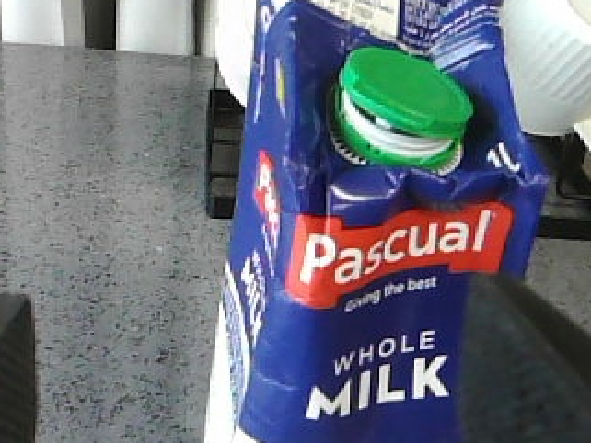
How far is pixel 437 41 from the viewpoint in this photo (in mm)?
222

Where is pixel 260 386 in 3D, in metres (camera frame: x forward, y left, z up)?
(0.208, 0.008, -0.037)

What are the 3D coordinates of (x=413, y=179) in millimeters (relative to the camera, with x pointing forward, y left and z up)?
(188, -24, 9)

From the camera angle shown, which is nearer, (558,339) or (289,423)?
(558,339)

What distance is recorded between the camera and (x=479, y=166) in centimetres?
19.4

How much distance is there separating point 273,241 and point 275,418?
0.042 meters

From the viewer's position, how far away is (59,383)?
37.7 cm

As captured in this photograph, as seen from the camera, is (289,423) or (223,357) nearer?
(289,423)

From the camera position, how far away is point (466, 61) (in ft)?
0.693

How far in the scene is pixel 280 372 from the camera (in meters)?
0.202

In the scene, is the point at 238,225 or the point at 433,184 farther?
the point at 238,225

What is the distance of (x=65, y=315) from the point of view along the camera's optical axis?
411 millimetres

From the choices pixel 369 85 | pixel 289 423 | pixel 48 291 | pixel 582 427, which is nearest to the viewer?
pixel 582 427

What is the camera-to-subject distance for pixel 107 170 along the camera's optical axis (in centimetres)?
51.6

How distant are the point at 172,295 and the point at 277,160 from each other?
248 mm

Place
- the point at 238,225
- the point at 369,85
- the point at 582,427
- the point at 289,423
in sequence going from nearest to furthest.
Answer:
the point at 582,427 < the point at 369,85 < the point at 289,423 < the point at 238,225

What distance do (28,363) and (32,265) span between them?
342 mm

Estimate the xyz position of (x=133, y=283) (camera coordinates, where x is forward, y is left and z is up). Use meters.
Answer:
(0.434, 0.077, -0.029)

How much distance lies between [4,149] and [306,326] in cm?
37.7

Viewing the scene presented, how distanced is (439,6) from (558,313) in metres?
0.144

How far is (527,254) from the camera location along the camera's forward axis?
0.197 m

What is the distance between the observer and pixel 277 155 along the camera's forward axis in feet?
0.635

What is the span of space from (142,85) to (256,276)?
422 millimetres
